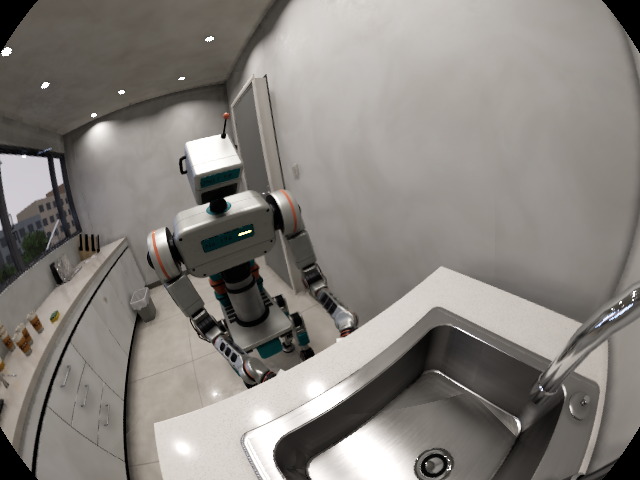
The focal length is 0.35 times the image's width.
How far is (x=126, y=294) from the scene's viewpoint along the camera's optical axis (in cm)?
177.6

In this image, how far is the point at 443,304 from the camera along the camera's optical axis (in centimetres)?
50.4

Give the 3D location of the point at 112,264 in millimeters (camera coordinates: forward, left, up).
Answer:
(1646, 2218, -262)

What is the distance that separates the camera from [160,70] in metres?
1.409

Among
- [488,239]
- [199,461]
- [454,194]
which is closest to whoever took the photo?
[199,461]

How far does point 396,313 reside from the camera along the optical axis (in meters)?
0.516

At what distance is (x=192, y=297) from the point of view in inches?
30.41

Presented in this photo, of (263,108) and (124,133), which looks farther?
(124,133)

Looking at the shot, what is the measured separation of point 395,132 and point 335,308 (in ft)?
2.435

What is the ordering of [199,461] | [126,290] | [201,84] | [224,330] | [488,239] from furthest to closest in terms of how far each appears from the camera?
[201,84], [126,290], [224,330], [488,239], [199,461]

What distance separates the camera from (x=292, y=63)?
1.114 m

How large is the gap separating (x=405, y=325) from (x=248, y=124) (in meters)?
2.044

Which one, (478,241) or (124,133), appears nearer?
(478,241)

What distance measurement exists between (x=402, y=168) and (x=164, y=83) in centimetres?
284.2

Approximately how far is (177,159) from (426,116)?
117.33 inches

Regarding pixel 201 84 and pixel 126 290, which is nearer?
pixel 126 290

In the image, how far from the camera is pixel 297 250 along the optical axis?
3.267 ft

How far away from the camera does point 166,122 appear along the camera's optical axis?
7.191 ft

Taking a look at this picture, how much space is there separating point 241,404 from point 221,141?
0.753 m

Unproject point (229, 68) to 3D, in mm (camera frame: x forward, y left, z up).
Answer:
(2006, 1106, 2096)

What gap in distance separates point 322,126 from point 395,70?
56.1 cm

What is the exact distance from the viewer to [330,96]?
979 mm

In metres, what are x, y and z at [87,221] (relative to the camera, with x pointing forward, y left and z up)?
(1.843, 3.162, 0.252)
